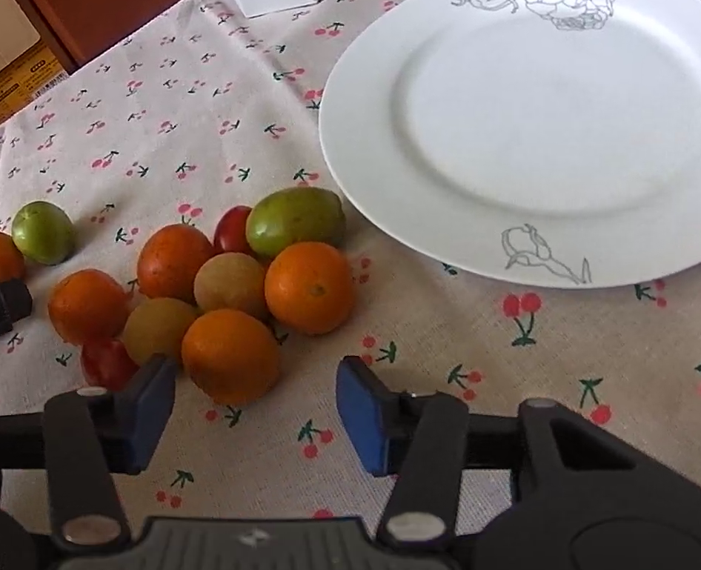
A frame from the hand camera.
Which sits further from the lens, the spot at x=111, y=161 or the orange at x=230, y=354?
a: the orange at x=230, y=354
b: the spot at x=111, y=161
b
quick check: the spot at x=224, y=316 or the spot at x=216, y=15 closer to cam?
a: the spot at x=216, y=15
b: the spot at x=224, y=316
b
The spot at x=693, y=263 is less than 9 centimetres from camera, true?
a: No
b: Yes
a
